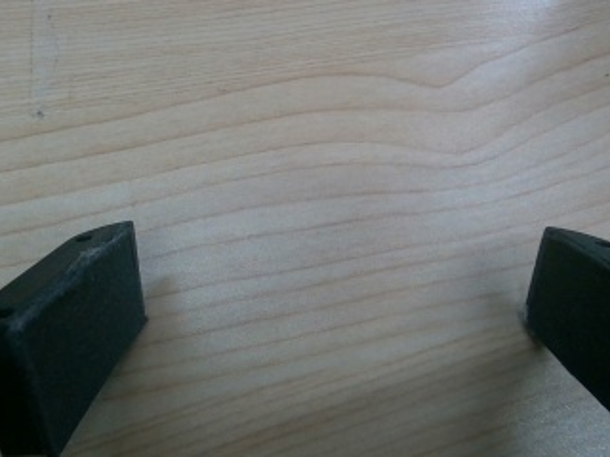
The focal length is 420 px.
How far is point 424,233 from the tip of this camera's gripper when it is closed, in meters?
0.03

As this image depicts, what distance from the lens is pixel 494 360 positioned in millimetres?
96

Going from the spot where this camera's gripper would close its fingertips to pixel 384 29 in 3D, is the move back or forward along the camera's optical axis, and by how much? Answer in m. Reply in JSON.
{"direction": "forward", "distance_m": 0.026}

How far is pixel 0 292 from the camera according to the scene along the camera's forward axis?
6.0cm

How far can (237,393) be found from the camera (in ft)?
0.30

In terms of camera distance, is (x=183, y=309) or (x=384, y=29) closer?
(x=183, y=309)

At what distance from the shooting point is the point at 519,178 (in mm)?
117

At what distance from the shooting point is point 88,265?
68 millimetres

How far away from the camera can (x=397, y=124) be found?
0.12m

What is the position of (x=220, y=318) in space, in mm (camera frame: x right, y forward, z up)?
(-20, 98, -21)

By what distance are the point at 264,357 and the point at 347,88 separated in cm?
8.4

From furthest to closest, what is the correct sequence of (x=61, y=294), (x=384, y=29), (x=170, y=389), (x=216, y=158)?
(x=384, y=29), (x=216, y=158), (x=170, y=389), (x=61, y=294)

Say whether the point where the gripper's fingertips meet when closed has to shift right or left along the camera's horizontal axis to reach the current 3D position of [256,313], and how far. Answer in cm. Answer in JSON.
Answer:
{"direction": "left", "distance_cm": 1.9}

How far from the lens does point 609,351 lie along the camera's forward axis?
70mm

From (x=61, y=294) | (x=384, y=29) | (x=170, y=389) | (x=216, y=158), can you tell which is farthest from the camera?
(x=384, y=29)

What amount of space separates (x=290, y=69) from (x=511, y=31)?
0.08 meters

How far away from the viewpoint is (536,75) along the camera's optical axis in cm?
13.3

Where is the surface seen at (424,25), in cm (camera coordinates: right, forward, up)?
(4.0, 14.1, 6.9)

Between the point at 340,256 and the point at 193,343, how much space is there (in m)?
0.04

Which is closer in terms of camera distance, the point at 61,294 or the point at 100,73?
the point at 61,294

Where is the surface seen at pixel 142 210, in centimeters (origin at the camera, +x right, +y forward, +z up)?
(-4.3, 10.9, 0.5)

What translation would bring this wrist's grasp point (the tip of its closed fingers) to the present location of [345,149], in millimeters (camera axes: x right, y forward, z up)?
(5, 5, 30)

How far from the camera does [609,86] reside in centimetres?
13.2

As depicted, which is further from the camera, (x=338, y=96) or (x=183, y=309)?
(x=338, y=96)

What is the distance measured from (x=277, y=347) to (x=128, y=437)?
0.120 feet

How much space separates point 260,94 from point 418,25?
0.06 meters

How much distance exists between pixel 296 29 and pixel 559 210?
0.322 ft
